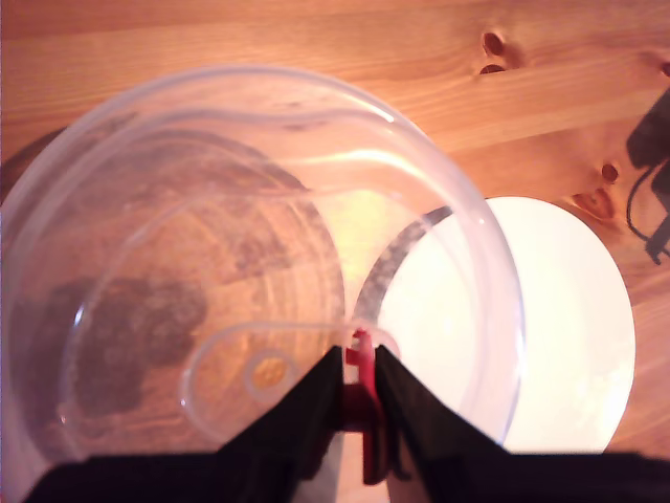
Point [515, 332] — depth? 31.7 centimeters
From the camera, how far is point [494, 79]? 32.3 centimeters
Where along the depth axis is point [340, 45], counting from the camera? 28.6 centimeters
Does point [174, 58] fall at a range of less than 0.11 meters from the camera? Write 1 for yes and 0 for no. 0
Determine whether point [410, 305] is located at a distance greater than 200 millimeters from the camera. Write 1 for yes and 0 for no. 1
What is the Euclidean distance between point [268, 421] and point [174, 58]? 22.8 centimeters
